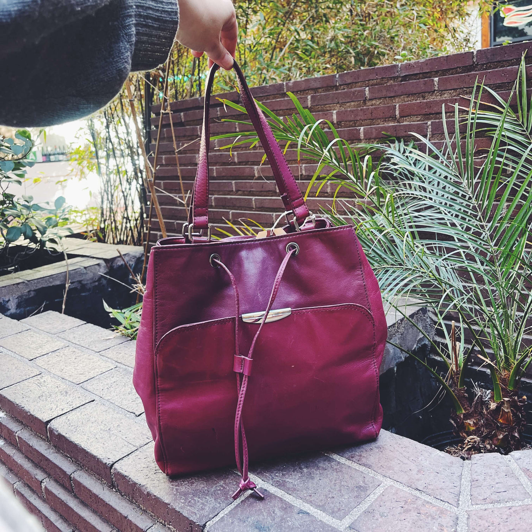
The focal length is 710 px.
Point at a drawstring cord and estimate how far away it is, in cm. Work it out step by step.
Position in the image: (244, 371)
Endpoints: (236, 498), (287, 247)
Apparent size = √((287 - 236)² + (498 - 247)²) = 256 px
Actual size ≈ 31.0 cm
Depth = focal length · actual size / apparent size = 710 · 31.0 / 256 = 86.0 cm
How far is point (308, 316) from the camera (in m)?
0.893
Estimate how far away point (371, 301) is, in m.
0.924
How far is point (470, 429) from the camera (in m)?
1.112
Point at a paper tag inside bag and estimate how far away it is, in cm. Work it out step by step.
Position in the image: (270, 233)
Endpoints: (255, 237), (285, 231)
Apparent size = √((285 - 255)² + (237 - 231)²) = 31 px
Actual size ≈ 4.2 cm
Depth = focal length · actual size / apparent size = 710 · 4.2 / 31 = 96.2 cm
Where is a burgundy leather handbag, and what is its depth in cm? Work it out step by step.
Position in the image: (257, 334)
Endpoints: (235, 63), (245, 490)
Apparent size = √((245 - 235)² + (490 - 63)²) = 427 px
Actual size ≈ 53.4 cm
Depth = focal length · actual size / apparent size = 710 · 53.4 / 427 = 88.8 cm
